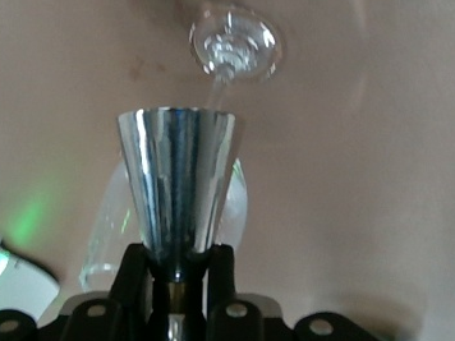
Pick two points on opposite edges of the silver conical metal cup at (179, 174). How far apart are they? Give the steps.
Physical size ≈ 5.0 cm
Edges: (179, 109), (179, 281)
Size in the image = 281 - 109 = 172 px
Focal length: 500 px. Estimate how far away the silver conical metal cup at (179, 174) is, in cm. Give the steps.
Depth = focal length * physical size / size in the image = 500 * 5.0 / 172 = 14.5 cm
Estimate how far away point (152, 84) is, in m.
0.416
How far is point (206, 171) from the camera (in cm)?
14.8
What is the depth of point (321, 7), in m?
0.319
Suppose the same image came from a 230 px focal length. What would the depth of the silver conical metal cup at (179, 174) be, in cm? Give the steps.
Depth = focal length * physical size / size in the image = 230 * 5.0 / 172 = 6.7 cm
